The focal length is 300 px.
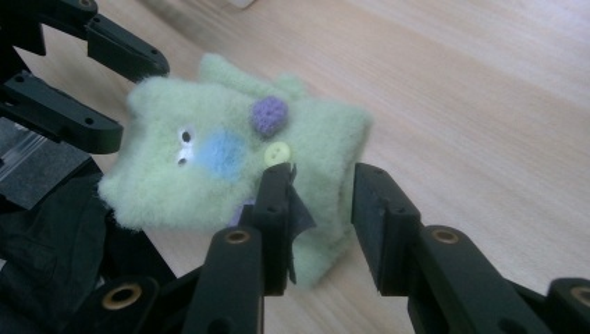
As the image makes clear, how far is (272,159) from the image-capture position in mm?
100

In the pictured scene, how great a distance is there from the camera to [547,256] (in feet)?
0.390

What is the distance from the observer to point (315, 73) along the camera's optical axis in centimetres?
18.3

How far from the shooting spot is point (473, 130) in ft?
0.480

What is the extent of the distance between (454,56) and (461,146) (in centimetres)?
5.6

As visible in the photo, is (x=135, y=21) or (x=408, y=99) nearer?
(x=408, y=99)

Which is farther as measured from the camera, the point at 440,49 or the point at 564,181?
the point at 440,49

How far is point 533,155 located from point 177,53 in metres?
0.225

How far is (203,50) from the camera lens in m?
0.214

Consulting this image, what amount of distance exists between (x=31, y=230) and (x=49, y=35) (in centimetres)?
18.4

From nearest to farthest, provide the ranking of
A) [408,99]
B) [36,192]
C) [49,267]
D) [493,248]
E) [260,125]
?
[260,125] → [493,248] → [408,99] → [49,267] → [36,192]

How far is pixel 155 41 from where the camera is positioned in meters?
0.232

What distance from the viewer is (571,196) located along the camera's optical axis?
12.5 cm

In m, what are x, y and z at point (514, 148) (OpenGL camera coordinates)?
(0.101, 0.009, -0.139)

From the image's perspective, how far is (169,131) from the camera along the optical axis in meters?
0.113

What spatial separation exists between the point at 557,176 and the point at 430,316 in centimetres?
11.2

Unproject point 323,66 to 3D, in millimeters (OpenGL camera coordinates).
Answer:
(18, 61, -184)

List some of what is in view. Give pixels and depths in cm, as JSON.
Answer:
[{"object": "purple pompom", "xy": [269, 114], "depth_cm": 9.9}, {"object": "yellow button", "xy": [278, 153], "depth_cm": 9.9}]
